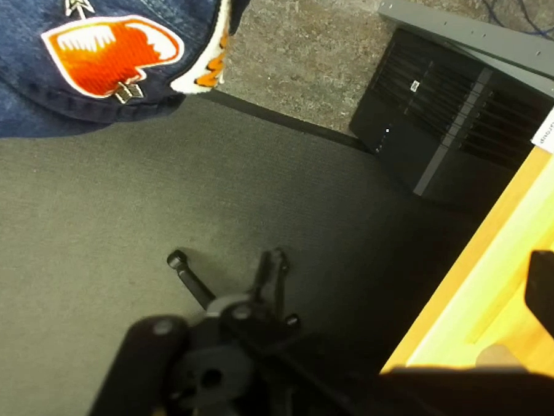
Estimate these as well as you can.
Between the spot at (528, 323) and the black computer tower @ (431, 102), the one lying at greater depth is the black computer tower @ (431, 102).
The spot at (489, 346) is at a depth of 84.7cm.
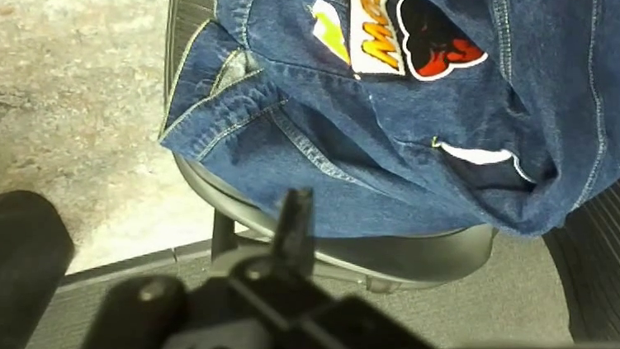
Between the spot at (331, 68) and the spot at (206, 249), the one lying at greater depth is the spot at (206, 249).
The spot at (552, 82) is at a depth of 40.5cm.
